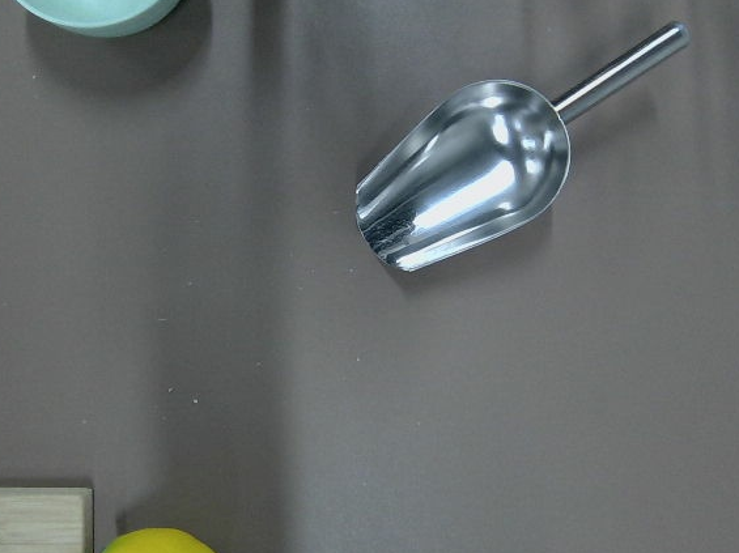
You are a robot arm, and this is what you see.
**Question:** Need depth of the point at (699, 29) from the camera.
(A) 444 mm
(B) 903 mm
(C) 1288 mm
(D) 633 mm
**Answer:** A

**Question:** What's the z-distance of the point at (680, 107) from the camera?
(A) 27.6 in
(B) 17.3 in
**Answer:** B

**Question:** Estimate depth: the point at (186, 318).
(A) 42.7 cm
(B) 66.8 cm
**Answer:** A

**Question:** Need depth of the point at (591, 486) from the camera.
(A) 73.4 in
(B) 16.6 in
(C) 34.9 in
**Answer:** B

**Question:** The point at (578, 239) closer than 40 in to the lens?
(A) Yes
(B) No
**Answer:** A

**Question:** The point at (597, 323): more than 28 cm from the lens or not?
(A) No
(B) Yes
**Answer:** B

